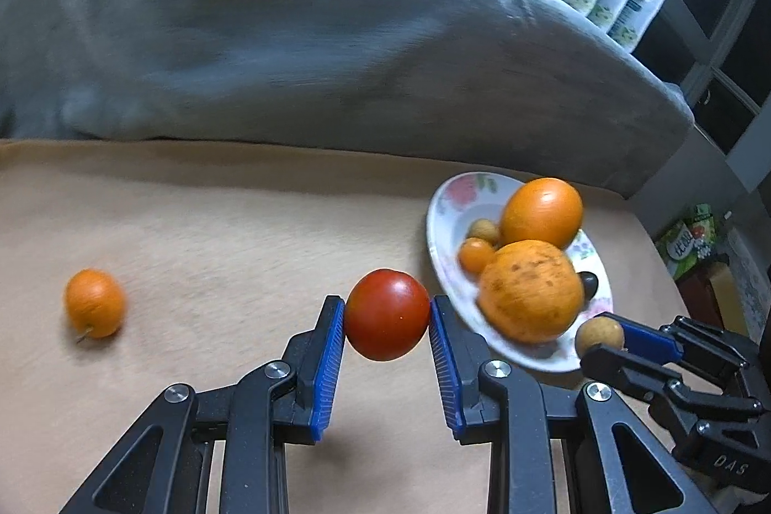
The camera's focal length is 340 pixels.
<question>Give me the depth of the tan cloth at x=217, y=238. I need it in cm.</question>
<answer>It's about 19.3 centimeters away.</answer>
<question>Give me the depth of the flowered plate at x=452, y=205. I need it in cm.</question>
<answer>It's about 25.6 centimeters away.</answer>
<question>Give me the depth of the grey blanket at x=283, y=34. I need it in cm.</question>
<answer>It's about 17.5 centimeters away.</answer>
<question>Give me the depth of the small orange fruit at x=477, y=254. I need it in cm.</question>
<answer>It's about 23.4 centimeters away.</answer>
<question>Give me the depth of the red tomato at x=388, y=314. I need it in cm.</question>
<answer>It's about 10.6 centimeters away.</answer>
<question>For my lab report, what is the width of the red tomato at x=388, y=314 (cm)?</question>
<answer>I'd estimate 2.9 centimeters.</answer>
